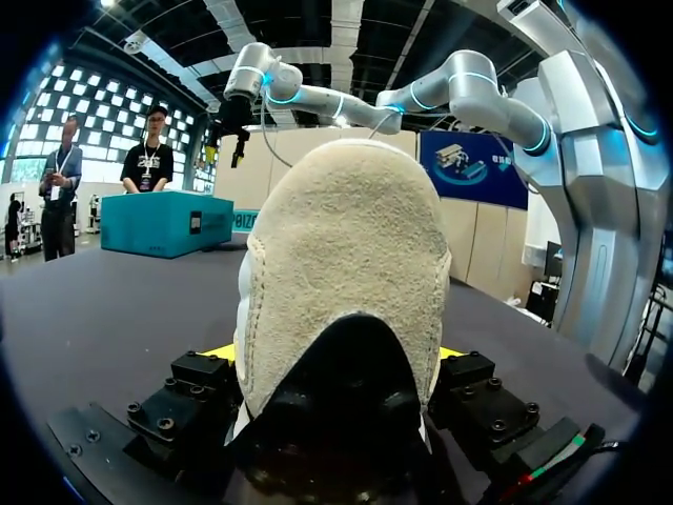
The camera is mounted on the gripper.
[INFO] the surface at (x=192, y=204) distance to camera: 0.43 metres
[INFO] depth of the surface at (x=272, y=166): 2.34 metres
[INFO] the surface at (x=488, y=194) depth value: 1.50 metres
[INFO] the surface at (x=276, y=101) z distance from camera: 0.53 metres
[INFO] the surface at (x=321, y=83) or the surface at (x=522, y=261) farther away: the surface at (x=321, y=83)
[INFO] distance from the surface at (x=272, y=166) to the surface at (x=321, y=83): 4.65 metres
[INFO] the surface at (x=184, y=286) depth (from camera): 0.25 metres
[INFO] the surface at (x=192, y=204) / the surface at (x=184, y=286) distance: 0.28 metres
